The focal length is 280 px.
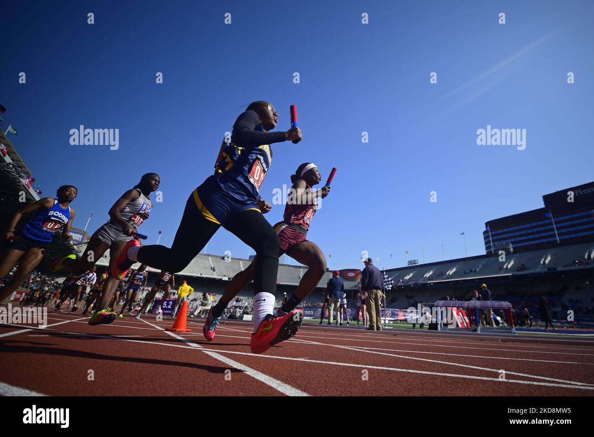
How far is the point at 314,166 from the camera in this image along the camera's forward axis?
160 inches

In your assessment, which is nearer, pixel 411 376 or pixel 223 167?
pixel 411 376

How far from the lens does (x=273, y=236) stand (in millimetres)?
2266

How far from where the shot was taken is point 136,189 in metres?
4.27

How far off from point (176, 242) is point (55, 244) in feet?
109

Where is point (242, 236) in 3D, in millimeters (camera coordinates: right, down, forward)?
(-459, 149, 2365)

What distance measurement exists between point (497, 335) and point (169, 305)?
55.1 ft

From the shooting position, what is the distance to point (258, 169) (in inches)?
105

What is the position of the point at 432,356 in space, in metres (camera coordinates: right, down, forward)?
(1.55, 1.57, 3.18)

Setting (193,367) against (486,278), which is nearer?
(193,367)

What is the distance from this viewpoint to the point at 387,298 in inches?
1923

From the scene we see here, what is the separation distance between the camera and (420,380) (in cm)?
183

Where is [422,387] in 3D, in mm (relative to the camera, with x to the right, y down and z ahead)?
(737, 991, 1636)

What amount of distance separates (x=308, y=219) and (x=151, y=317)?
1014 cm

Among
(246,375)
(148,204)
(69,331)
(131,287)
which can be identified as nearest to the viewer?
(246,375)

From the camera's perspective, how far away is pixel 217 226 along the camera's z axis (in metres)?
2.38

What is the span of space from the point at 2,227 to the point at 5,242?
3253cm

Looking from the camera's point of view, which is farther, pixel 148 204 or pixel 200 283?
pixel 200 283

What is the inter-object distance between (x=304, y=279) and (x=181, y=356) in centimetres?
180

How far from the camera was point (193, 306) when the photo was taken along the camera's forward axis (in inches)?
1388

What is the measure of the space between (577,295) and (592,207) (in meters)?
48.5

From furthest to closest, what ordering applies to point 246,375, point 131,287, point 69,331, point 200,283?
point 200,283 → point 131,287 → point 69,331 → point 246,375

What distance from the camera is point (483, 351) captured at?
159 inches
